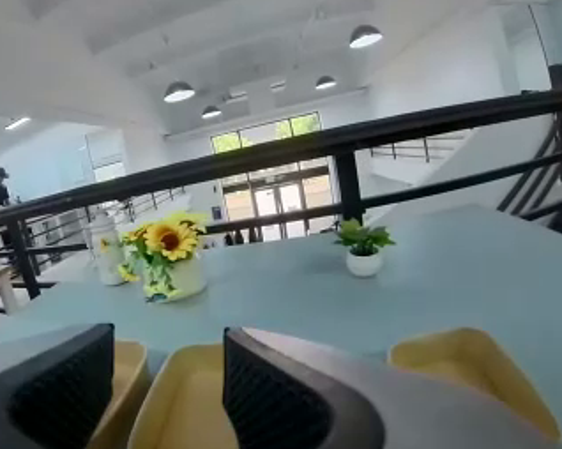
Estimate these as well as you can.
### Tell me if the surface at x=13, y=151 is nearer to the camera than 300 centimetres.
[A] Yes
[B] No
[B]

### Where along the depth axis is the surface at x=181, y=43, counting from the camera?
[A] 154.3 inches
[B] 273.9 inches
[A]

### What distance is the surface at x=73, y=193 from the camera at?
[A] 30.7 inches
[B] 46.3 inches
[A]

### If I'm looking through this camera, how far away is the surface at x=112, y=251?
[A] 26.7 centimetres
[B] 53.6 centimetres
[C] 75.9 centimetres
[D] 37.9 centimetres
[B]

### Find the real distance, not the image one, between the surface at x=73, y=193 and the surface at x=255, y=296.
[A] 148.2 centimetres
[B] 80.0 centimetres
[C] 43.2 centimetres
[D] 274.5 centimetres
[B]

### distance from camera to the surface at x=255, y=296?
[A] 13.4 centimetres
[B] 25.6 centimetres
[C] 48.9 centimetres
[C]

